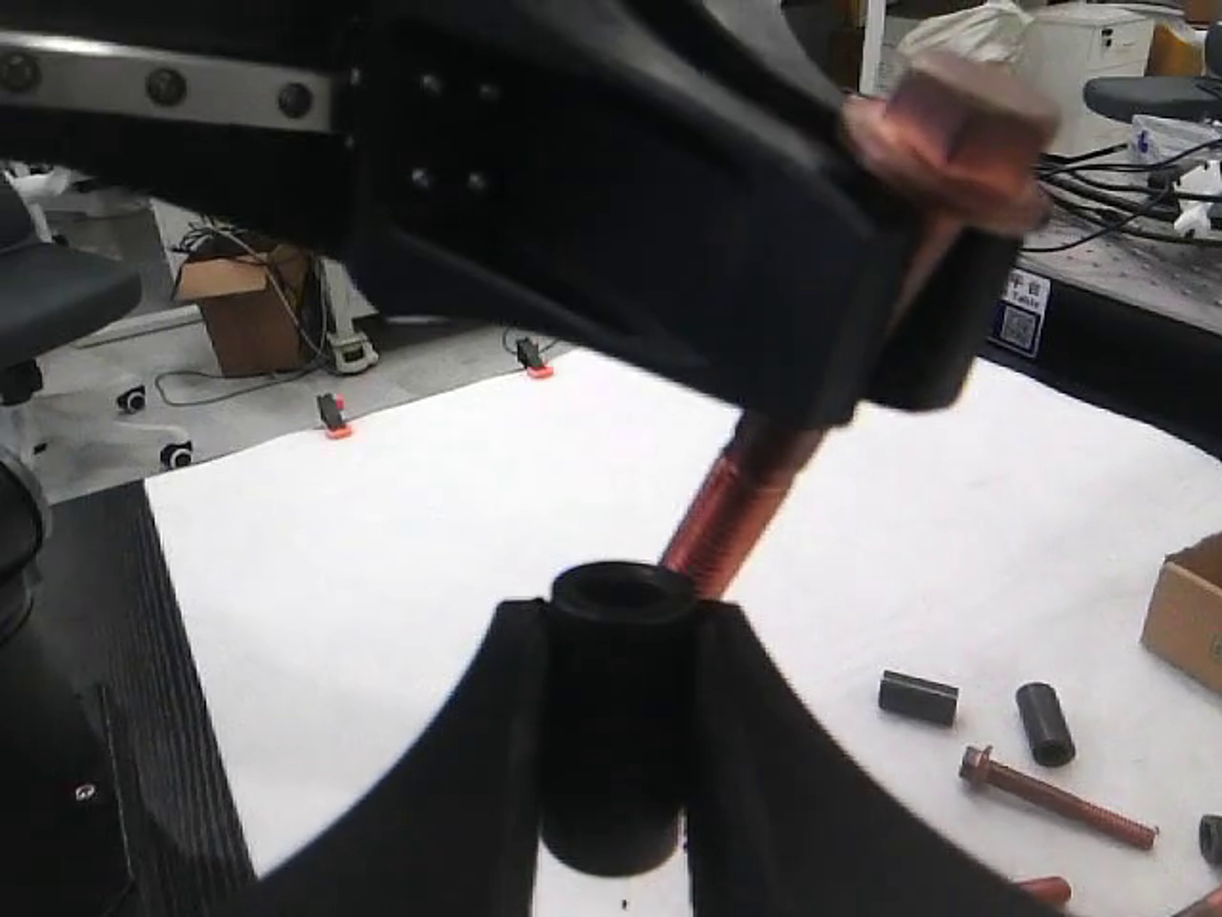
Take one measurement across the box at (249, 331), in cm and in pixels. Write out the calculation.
Real span ≈ 32.5 cm
Edge pixels: (239, 257), (256, 374)
Span in the image = sqrt((256 - 239)^2 + (374 - 257)^2) = 118 px
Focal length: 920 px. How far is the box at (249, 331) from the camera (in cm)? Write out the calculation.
Depth = focal length * real span / span in the image = 920 * 32.5 / 118 = 253.4 cm
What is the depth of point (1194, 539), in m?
0.545
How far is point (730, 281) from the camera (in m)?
0.125
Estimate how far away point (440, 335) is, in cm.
281.7
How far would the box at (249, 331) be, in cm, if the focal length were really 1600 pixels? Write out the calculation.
Depth = focal length * real span / span in the image = 1600 * 32.5 / 118 = 440.7 cm
